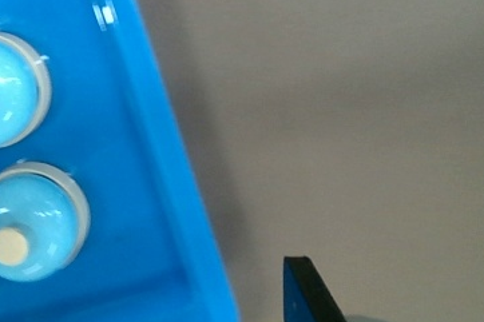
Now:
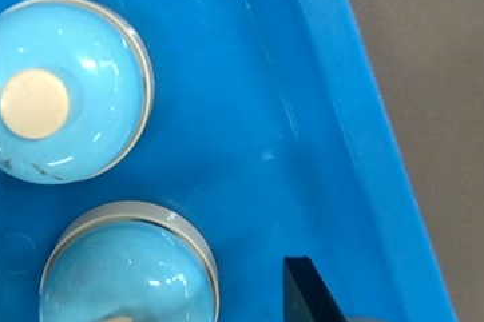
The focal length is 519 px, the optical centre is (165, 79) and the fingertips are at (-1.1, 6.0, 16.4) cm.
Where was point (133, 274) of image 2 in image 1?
[22, 204]
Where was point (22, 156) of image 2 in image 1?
out of view
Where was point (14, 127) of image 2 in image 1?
out of view
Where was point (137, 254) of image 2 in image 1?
[27, 193]
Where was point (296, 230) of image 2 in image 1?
[133, 183]
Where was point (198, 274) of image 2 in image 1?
[65, 207]
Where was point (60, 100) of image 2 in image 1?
out of view
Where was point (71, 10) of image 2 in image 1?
out of view
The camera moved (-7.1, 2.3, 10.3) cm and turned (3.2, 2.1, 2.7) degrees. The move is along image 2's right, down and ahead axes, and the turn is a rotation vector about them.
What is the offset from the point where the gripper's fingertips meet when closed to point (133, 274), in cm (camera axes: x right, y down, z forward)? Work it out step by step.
Match in image 1: (22, 204)
Lens distortion: small
With the camera's turn undone = (22, 204) rotated by (-3.2, -2.1, -2.7) degrees = (6, 244)
Shift in x = 6 - 133 = -127 px
Pixels from centre = 6 - 165 = -159 px
Depth = (focal length * move right - pixels from centre * move ahead) / shift = (519 * (-7.1) - (-159) * 10.3) / (-127) = (-3684.9 - (-1637.7)) / (-127) = -2047.2 / (-127) = 16.1 cm
Right of the camera = (x - centre x) * depth / focal length = (133 - 165) * 16.1 / 519 = -1.0 cm
Down from the camera = (y - centre y) * depth / focal length = (274 - 79) * 16.1 / 519 = 6.0 cm
Offset = (right, down, depth) - fingertips = (-1.0, 6.0, 16.1) - (-1.1, 6.0, 16.4) = (0.1, 0.0, -0.3) cm
Between the fingers? yes
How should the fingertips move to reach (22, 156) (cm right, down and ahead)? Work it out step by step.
Match in image 1: out of view, so can't triangulate
Depth by eye ≈ 15.4 cm
Right of the camera = (x - centre x) * depth / focal length = (22 - 165) * 15.4 / 519 = -4.2 cm
Down from the camera = (y - centre y) * depth / focal length = (156 - 79) * 15.4 / 519 = 2.3 cm
Offset = (right, down, depth) - fingertips = (-4.2, 2.3, 15.4) - (-1.1, 6.0, 16.4) = (-3.1, -3.7, -1.0) cm
Between the fingers? no
